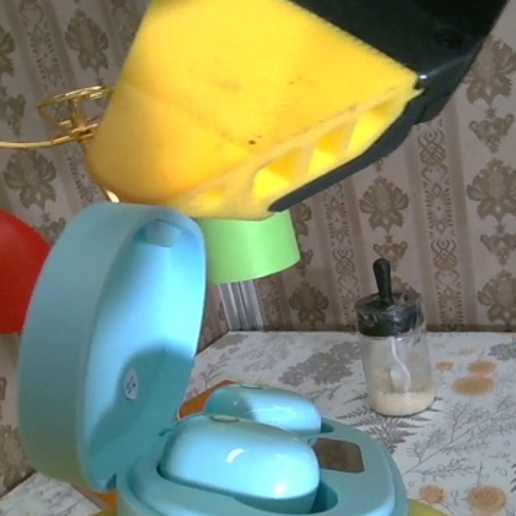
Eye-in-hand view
the earbud seen at column 253, row 461 len: 20 millimeters
depth of the earbud seen at column 253, row 461: 68 millimeters
